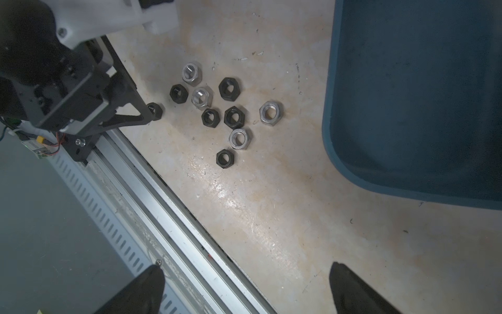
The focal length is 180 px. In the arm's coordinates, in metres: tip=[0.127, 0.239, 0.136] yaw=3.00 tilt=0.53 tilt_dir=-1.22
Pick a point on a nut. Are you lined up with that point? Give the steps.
Nut: at (229, 88)
Spot straight below the gripper: (276, 211)
Offset right in the image: about -0.062 m
Offset up in the image: about 0.146 m
Image right, in the arm's axes = (cos(yaw), sin(yaw)) = (cos(3.00), sin(3.00)) = (-0.990, 0.141)
Image up, in the arm's axes = (-sin(yaw), cos(yaw)) = (-0.141, -0.990)
Move = offset right * image right + offset up * image up = -0.062 * (-0.990, 0.141) + 0.146 * (-0.141, -0.990) = (0.041, -0.153) m
New position = tip + move = (0.127, 0.239) + (0.041, -0.153) = (0.168, 0.086) m
Distance to move = sqrt(0.041^2 + (-0.153)^2) = 0.158 m
Lined up (within 0.02 m)? 0.158 >= 0.02, so no
